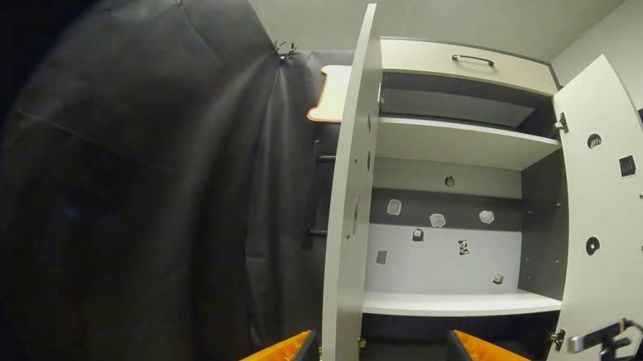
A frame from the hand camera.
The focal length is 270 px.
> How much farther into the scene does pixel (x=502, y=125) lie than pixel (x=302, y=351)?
around 0.634 m
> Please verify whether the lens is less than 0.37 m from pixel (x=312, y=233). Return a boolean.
false
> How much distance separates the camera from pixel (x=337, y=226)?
around 0.251 m
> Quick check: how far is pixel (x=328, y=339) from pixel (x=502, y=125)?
around 0.912 m
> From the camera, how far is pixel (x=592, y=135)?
around 0.319 m
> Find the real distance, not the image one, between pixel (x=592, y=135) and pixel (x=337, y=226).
around 0.559 m
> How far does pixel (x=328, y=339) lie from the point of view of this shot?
around 0.217 m
